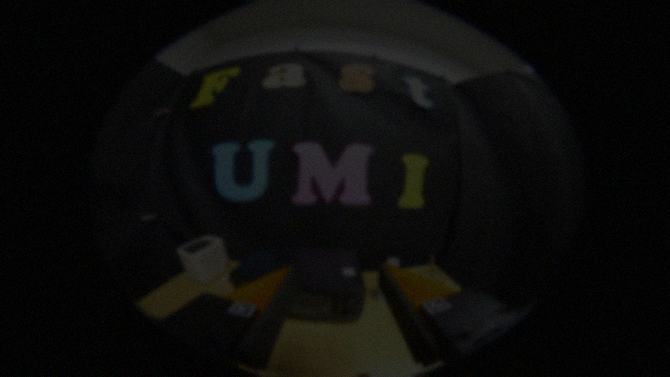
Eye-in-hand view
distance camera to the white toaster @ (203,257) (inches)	16
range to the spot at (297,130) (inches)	30
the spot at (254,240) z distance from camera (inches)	30
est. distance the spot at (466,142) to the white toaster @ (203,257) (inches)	59
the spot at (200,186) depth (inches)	27
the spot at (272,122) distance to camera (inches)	29
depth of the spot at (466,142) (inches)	33
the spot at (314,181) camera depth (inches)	31
